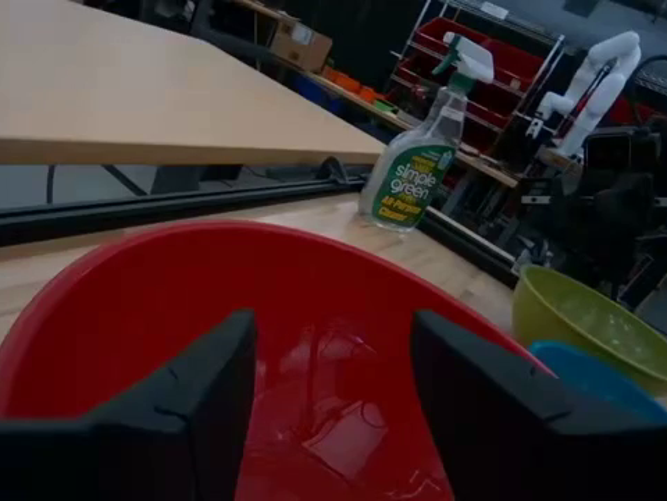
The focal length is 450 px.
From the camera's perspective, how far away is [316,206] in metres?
0.67

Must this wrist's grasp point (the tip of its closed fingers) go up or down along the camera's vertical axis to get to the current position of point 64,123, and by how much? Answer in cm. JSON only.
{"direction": "up", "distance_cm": 14.7}

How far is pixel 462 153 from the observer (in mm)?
3198

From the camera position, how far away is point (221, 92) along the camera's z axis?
0.85 meters

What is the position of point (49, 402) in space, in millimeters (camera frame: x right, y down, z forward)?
(-92, 49, 138)

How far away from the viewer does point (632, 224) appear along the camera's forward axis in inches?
20.68

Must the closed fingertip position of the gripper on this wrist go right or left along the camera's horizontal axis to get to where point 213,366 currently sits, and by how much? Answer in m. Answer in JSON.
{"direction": "left", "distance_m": 0.022}

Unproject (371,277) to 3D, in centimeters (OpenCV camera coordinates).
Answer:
(2.3, 1.7, 27.6)

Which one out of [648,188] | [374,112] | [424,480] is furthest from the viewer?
[374,112]

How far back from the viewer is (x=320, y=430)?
24.8cm

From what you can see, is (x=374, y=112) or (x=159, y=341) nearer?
(x=159, y=341)

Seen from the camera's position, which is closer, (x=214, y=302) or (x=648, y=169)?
(x=214, y=302)

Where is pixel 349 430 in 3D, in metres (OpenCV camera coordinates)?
(0.008, 0.100, 0.250)

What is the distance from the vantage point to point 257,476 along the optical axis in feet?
0.72

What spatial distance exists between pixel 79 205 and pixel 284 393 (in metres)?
0.24

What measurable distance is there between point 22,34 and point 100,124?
1.006 ft

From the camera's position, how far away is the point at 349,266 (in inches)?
10.76

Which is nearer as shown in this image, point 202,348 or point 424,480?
point 202,348

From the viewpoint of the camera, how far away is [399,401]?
25.8 centimetres

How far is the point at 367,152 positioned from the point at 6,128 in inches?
28.09

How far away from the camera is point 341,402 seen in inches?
10.13

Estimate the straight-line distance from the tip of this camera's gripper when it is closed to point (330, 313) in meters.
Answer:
0.16

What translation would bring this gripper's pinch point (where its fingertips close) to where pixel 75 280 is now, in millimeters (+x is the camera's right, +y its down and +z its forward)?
(-94, -10, 43)

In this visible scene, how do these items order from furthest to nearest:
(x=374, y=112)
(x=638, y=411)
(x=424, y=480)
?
(x=374, y=112) → (x=638, y=411) → (x=424, y=480)

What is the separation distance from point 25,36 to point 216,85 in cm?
34.8

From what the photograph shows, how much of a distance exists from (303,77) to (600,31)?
327.9 cm

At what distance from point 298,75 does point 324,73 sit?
202mm
